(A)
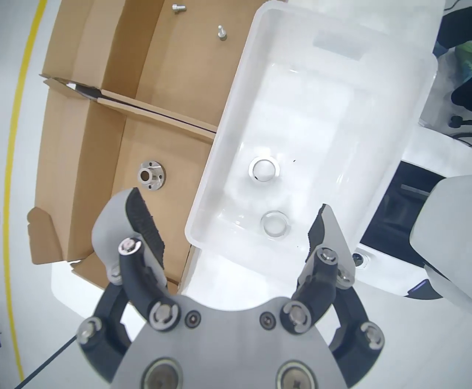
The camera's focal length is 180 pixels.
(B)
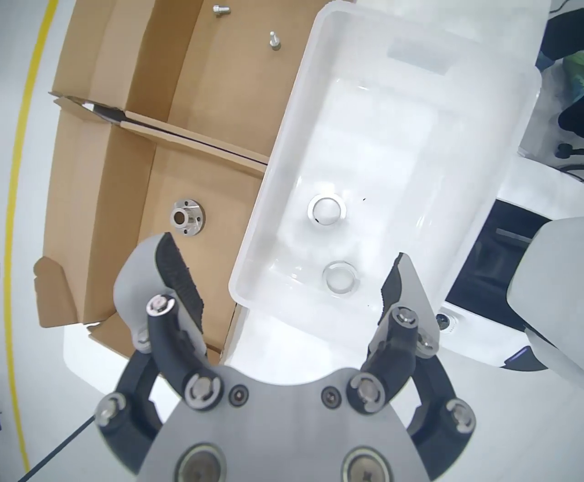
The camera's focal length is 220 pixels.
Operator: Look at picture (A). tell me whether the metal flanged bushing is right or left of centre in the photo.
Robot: left
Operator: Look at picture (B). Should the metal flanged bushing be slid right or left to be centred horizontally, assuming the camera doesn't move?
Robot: right
